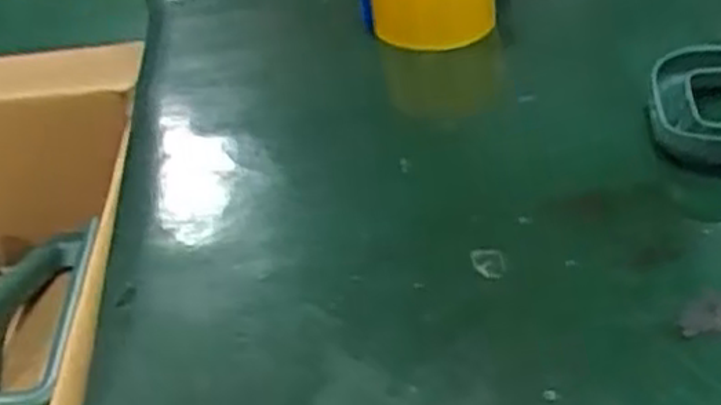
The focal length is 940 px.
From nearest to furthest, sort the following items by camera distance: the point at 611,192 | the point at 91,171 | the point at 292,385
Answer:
1. the point at 292,385
2. the point at 611,192
3. the point at 91,171

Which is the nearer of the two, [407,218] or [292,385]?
[292,385]

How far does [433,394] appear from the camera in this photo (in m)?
0.437

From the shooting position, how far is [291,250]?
53.8 cm

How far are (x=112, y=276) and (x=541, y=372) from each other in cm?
23.9

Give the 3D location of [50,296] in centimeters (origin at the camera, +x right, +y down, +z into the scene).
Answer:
(-22.5, 7.0, 72.9)

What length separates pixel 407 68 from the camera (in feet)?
2.445

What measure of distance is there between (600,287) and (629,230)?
0.180 ft

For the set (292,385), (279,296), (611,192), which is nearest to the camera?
(292,385)

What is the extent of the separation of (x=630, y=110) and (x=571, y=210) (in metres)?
0.143

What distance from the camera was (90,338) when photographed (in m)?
0.510

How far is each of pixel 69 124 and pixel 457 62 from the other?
0.286 m

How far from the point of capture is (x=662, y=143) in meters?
0.550

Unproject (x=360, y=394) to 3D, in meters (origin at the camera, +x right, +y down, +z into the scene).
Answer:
(0.001, 0.090, 0.442)

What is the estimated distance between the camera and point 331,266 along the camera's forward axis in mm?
520

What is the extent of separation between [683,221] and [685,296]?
67mm

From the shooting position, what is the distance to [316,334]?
0.482 meters

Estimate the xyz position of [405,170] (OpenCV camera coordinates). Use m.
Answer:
(0.029, -0.019, 0.577)

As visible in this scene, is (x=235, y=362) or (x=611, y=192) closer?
(x=235, y=362)

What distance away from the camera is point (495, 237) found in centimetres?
51.8

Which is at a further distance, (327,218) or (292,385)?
(327,218)

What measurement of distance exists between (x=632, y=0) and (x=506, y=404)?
455 mm

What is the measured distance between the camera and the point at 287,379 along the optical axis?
1.497 ft
